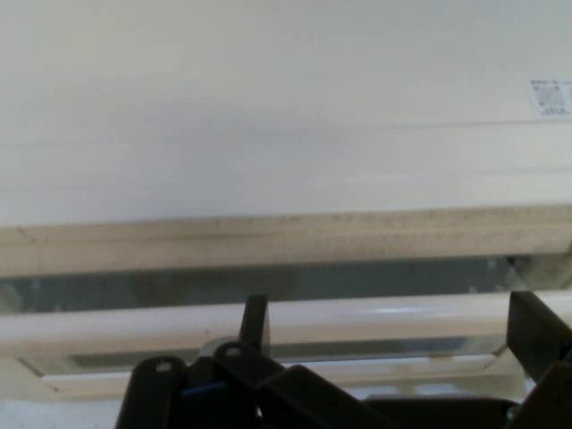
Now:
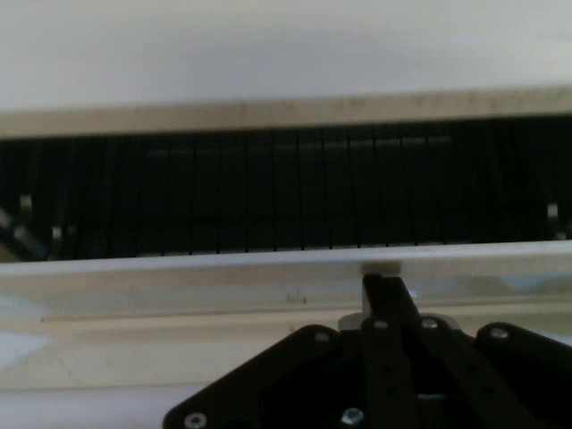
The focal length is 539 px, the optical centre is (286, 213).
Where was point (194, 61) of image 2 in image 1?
[182, 189]
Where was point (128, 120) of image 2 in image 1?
[134, 229]
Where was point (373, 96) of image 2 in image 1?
[304, 214]
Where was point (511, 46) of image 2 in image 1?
[398, 180]
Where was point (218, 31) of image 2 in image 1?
[199, 168]
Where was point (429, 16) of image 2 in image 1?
[343, 158]
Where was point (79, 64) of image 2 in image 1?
[101, 191]
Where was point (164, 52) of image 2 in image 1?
[161, 182]
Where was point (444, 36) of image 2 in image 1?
[353, 172]
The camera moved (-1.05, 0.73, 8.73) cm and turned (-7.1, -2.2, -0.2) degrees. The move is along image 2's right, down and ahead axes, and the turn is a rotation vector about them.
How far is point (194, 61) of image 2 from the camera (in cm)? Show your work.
Same point in image 1: (182, 189)
Lens distortion: small
Without the rotation = (182, 189) rotated by (7.1, 2.2, 0.2) degrees = (202, 121)
Disparity in y = 121 - 61 = 60 px
Pixels from centre = 121 - 213 = -92 px
Depth = (focal length * move down - pixels from centre * move ahead) / disparity = (539 * 0.73 - (-92) * 8.73) / 60 = (393.47 - (-803.16)) / 60 = 1196.63 / 60 = 19.9 cm
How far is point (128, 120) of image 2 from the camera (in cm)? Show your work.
Same point in image 1: (134, 229)
Lens distortion: small
Without the rotation = (134, 229) rotated by (7.1, 2.2, 0.2) degrees = (156, 162)
Disparity in y = 162 - 120 = 42 px
Pixels from centre = 162 - 213 = -51 px
Depth = (focal length * move down - pixels from centre * move ahead) / disparity = (539 * 0.73 - (-51) * 8.73) / 42 = (393.47 - (-445.23)) / 42 = 838.7 / 42 = 20.0 cm
